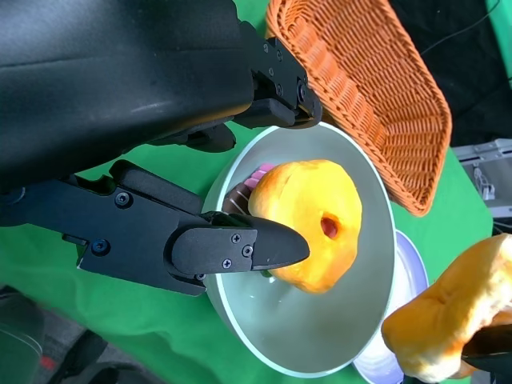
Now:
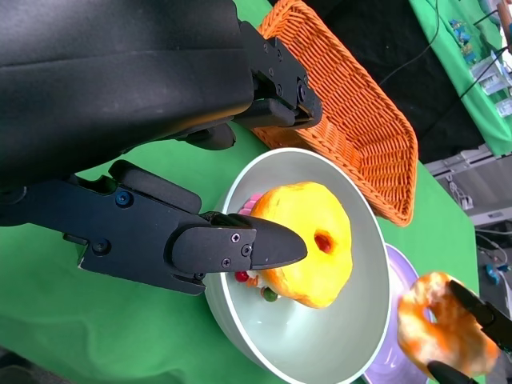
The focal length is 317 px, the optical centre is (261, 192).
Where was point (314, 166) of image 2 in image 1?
[334, 142]
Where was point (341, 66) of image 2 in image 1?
[382, 29]
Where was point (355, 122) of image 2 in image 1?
[387, 94]
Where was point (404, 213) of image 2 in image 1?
[422, 202]
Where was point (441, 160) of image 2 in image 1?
[472, 145]
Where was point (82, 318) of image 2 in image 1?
[72, 271]
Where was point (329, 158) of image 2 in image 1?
[351, 134]
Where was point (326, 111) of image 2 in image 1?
[356, 79]
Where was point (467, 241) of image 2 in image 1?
[483, 233]
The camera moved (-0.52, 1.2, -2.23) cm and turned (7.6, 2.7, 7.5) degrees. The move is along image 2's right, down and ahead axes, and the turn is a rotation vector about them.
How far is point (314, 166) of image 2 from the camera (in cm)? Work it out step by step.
Same point in image 1: (334, 142)
Lens distortion: small
With the camera's turn undone = (334, 142) rotated by (-7.6, -2.7, -7.5) degrees = (313, 177)
Parallax in y = 177 - 166 = 11 px
Pixels from centre = 177 - 192 = -15 px
Depth = (focal length * move down - pixels from centre * move ahead) / parallax = (317 * 1.2 - (-15) * (-2.23)) / 11 = (380.4 - 33.45) / 11 = 346.95 / 11 = 31.5 cm
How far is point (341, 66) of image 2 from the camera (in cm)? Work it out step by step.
Same point in image 1: (382, 29)
Lens distortion: small
With the camera's turn undone = (382, 29) rotated by (-7.6, -2.7, -7.5) degrees = (341, 69)
Parallax in y = 69 - 66 = 3 px, too small to triangulate
Estimated depth ≈ 44.1 cm
